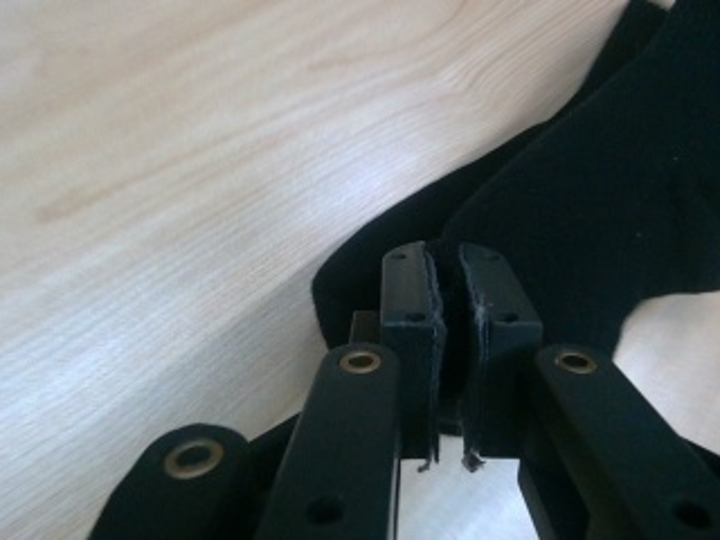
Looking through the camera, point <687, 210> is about 16 cm away.
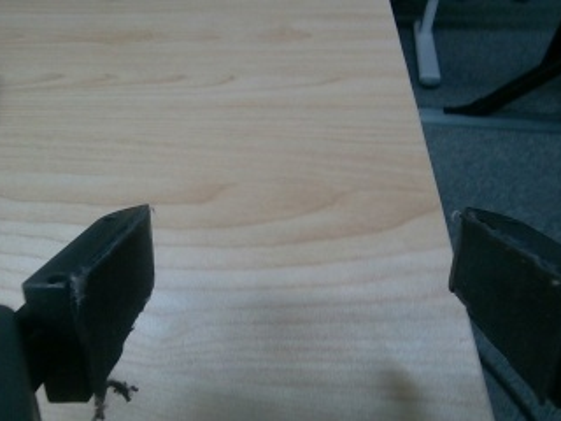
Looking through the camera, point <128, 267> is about 8 cm away.
